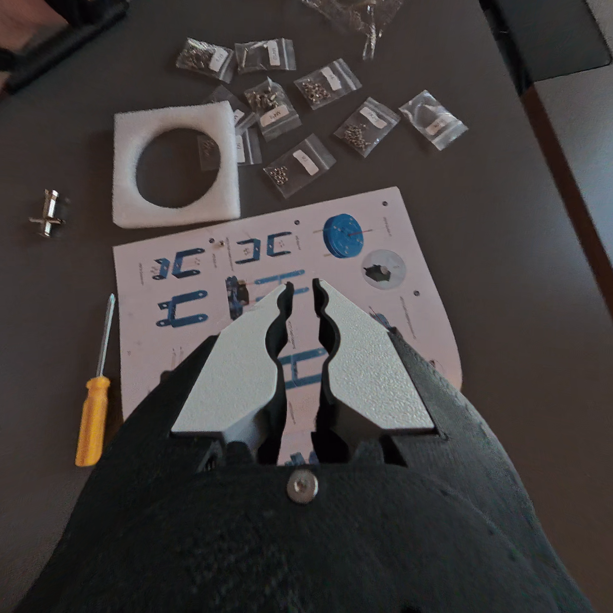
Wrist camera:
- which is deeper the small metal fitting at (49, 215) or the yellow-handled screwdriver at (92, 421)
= small metal fitting
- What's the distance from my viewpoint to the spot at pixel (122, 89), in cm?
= 27.6
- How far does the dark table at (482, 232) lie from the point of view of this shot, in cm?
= 25.2
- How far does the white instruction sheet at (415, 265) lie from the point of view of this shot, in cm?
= 24.2
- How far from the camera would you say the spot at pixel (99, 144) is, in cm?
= 26.6
